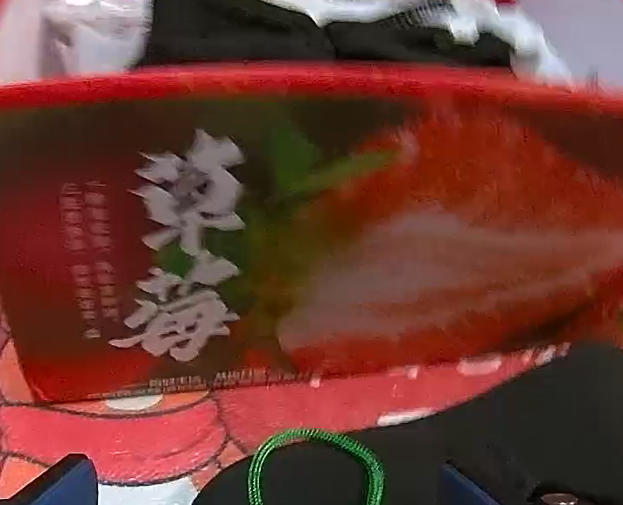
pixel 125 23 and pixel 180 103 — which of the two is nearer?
pixel 180 103

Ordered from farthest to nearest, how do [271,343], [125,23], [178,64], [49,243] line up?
[125,23]
[271,343]
[178,64]
[49,243]

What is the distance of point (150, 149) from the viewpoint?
0.16 meters

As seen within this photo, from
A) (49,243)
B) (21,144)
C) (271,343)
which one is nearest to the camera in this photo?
(21,144)

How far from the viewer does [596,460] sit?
0.22 m

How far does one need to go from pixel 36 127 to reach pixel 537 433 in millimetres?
202

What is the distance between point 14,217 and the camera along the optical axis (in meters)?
0.16

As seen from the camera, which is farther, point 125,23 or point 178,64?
point 125,23

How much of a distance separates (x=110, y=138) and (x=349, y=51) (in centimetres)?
11.0

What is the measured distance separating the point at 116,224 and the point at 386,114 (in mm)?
79

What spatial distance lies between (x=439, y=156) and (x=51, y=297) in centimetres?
12.2

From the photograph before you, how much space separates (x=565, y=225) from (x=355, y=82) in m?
0.10

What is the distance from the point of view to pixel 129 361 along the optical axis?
0.709 ft

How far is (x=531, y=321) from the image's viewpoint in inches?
10.05

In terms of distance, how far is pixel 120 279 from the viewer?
0.19 meters

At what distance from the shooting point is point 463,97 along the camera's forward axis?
0.564 ft

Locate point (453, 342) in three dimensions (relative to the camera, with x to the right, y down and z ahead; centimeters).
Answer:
(5.6, 3.5, 25.3)

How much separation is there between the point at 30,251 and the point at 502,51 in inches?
8.31

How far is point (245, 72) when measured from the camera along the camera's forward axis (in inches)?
6.14

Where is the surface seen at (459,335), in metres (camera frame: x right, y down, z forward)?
(0.058, 0.032, 0.250)

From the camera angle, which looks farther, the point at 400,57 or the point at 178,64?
the point at 400,57

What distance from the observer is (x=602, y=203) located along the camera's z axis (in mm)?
214

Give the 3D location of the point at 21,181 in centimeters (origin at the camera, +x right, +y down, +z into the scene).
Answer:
(-7.5, -2.0, 15.7)
